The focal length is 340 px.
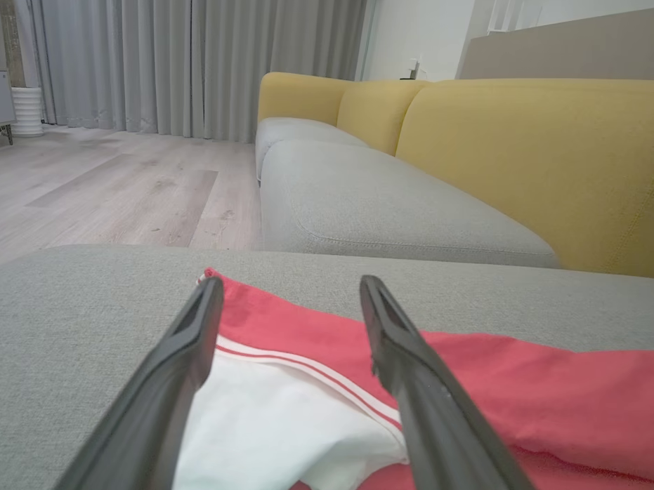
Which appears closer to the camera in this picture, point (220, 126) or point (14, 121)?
point (14, 121)

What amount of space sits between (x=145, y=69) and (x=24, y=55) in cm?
94.8

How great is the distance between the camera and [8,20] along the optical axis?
7.279 ft

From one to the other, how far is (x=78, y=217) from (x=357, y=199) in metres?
1.19

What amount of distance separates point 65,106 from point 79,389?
12.939 feet

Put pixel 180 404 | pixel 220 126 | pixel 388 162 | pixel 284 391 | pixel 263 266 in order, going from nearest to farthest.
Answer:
1. pixel 180 404
2. pixel 284 391
3. pixel 263 266
4. pixel 388 162
5. pixel 220 126

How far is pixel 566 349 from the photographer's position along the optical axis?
303 millimetres

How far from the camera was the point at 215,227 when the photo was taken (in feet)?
4.58

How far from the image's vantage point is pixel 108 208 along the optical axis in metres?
1.40

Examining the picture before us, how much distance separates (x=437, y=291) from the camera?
37.0cm

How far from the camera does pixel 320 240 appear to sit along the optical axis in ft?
1.97

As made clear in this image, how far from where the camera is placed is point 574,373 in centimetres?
24.8

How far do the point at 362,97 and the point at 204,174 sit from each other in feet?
3.62

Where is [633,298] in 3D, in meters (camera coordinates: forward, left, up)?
(0.442, -0.376, -0.066)

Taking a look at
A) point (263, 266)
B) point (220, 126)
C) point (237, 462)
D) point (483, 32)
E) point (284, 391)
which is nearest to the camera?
point (237, 462)

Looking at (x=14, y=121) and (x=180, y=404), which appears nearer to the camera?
(x=180, y=404)

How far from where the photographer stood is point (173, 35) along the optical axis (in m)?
3.03

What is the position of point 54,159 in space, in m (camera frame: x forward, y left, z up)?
(1.979, 1.712, 0.550)

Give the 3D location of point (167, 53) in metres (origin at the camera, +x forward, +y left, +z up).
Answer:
(3.077, 1.475, 1.781)

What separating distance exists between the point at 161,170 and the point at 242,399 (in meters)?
2.21

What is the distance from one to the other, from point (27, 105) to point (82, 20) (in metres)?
1.05

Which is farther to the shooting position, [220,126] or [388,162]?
[220,126]

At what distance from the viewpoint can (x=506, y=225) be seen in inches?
30.18
